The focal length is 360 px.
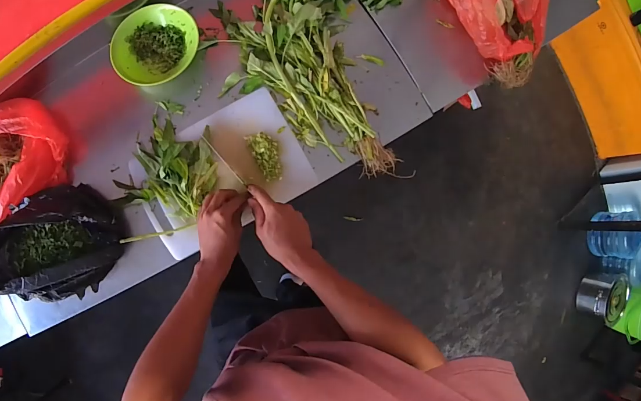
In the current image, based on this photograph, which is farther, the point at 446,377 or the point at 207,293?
the point at 207,293

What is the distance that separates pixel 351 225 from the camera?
5.182 feet

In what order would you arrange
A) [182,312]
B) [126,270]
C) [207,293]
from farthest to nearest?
[126,270] > [207,293] > [182,312]

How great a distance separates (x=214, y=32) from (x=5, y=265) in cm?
66.6

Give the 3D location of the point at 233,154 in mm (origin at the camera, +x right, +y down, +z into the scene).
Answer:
(-154, -81, 618)

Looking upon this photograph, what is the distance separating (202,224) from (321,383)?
1.064 feet

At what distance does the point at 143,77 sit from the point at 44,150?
24.2cm

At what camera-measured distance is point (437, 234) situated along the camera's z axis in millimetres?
1629

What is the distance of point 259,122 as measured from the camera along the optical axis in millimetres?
631

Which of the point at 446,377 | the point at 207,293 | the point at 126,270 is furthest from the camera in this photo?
the point at 126,270

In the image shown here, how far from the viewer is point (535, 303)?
174.4 cm

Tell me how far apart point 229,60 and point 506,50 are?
0.574 metres

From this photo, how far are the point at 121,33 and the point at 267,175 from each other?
40.5 cm

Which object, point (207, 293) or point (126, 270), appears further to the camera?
point (126, 270)

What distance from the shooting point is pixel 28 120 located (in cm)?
47.7

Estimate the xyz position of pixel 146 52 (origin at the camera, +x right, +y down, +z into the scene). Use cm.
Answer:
(-33.1, -29.1, 59.2)

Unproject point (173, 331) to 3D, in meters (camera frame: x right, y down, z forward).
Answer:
(-0.183, 0.172, 0.410)

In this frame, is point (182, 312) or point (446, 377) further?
point (182, 312)

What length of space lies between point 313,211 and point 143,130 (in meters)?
1.010

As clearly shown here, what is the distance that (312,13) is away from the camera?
0.630 metres

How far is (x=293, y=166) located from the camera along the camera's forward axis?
2.120 ft

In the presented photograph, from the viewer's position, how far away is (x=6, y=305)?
522 mm

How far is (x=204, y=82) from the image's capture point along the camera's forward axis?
0.623 metres
